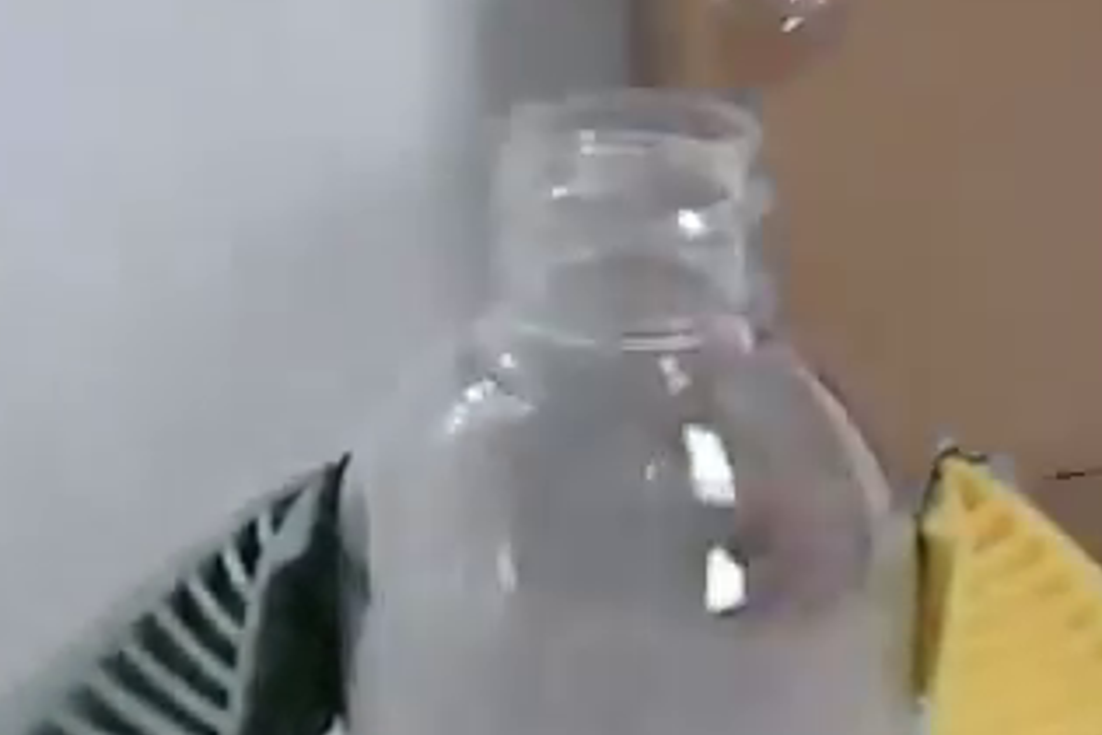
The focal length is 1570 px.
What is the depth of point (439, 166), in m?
0.304
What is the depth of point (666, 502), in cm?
10.4
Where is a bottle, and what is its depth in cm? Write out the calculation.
Pixel: (631, 547)
Opposite edges: (351, 565), (911, 565)
Apparent span = 911 - 351 = 560 px
True span ≈ 3.8 cm
Depth = focal length * true span / apparent span = 1570 * 3.8 / 560 = 10.7 cm
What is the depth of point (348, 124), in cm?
30.9
